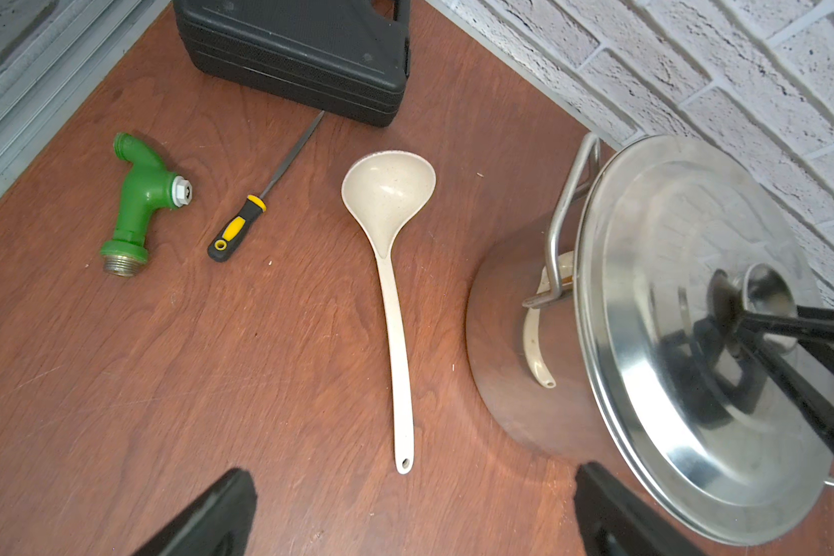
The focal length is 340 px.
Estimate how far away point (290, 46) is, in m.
0.28
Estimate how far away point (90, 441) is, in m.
0.24
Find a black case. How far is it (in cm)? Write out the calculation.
Location: (291, 34)
Endpoints: (186, 49), (408, 49)
Apparent size = 408 - 186 = 222 px
Physical size: about 18.8 cm
Depth = focal length * physical size / apparent size = 340 * 18.8 / 222 = 28.8 cm
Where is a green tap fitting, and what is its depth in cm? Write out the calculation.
Location: (154, 188)
Endpoints: (140, 270), (155, 152)
Apparent size = sqrt((155 - 140)^2 + (270 - 152)^2) = 119 px
Physical size: about 8.9 cm
Depth = focal length * physical size / apparent size = 340 * 8.9 / 119 = 25.4 cm
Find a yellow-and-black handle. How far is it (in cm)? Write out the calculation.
Location: (228, 240)
Endpoints: (213, 259), (260, 199)
Apparent size = sqrt((260 - 213)^2 + (259 - 199)^2) = 76 px
Physical size: about 6.2 cm
Depth = focal length * physical size / apparent size = 340 * 6.2 / 76 = 27.7 cm
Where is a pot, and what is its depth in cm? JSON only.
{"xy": [610, 374], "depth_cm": 19.3}
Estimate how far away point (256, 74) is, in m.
0.30
